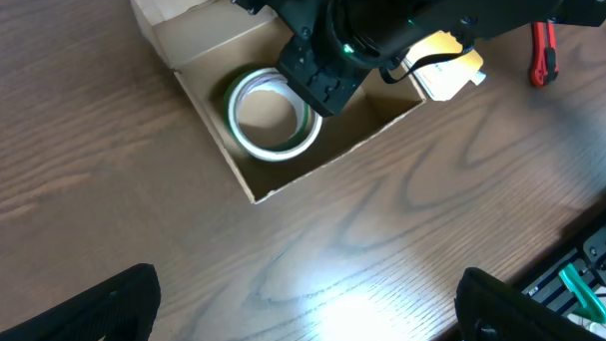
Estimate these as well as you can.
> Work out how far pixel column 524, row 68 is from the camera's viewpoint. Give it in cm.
43.9
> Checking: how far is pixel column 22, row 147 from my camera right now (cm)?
35.1
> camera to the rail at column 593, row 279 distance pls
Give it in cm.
39.5
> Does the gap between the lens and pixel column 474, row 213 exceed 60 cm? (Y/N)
N.
